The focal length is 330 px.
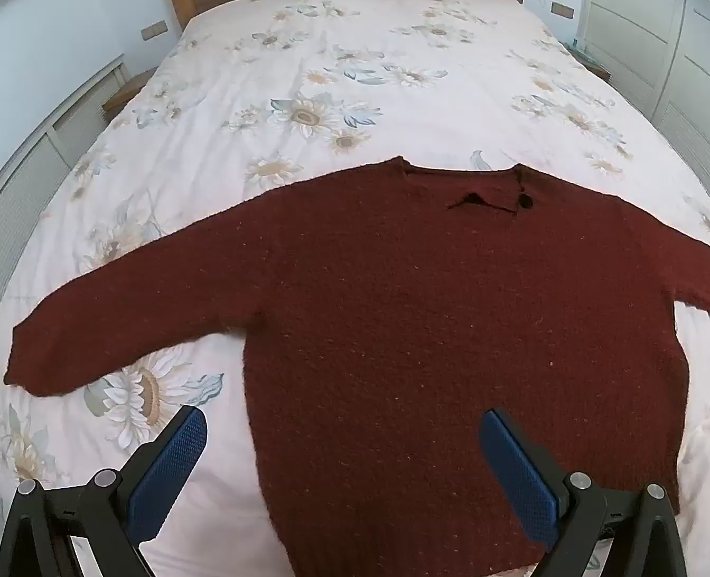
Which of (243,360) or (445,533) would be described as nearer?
(445,533)

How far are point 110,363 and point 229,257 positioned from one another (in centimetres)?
17.8

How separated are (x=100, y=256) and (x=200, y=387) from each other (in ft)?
0.912

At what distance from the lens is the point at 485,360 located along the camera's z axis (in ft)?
0.837

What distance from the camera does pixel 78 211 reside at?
0.426 m

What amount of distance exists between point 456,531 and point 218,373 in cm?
24.2

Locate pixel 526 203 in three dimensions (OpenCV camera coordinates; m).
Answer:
(0.209, -0.106, 0.348)

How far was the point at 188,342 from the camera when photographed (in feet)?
0.939

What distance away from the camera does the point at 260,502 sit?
21.5cm

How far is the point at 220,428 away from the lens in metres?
0.246

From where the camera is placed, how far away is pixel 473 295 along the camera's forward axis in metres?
0.286

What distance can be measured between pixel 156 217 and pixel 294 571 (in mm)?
441

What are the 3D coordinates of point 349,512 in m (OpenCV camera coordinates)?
(-0.003, 0.163, 0.197)

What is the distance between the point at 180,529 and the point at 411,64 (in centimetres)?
90.2

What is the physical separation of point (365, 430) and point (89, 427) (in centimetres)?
29.4

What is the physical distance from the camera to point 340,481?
0.691 ft

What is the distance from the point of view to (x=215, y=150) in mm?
458

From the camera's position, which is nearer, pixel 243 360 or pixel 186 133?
pixel 243 360

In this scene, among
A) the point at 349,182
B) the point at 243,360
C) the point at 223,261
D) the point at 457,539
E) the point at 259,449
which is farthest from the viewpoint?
the point at 349,182

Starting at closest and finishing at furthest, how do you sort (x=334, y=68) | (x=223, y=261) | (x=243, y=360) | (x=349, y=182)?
1. (x=243, y=360)
2. (x=223, y=261)
3. (x=349, y=182)
4. (x=334, y=68)

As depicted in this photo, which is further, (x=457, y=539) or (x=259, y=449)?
(x=259, y=449)

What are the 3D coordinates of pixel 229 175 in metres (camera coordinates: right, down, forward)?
(-0.174, -0.162, 0.415)

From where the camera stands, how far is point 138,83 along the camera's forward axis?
120.0 cm
